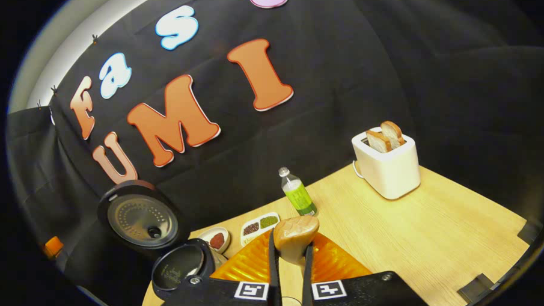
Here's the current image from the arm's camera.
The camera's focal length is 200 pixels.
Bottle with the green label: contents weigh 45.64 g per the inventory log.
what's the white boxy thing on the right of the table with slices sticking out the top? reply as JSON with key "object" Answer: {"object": "toaster"}
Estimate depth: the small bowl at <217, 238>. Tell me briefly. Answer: 683 mm, roughly.
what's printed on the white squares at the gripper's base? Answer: They carry black-and-white blocky square marker patterns.
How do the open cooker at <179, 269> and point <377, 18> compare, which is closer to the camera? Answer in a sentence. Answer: The open cooker at <179, 269> is the nearer one.
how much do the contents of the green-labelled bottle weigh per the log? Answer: The log puts the contents at 45.64 g.
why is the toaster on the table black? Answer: It isn't black, the toaster is white.
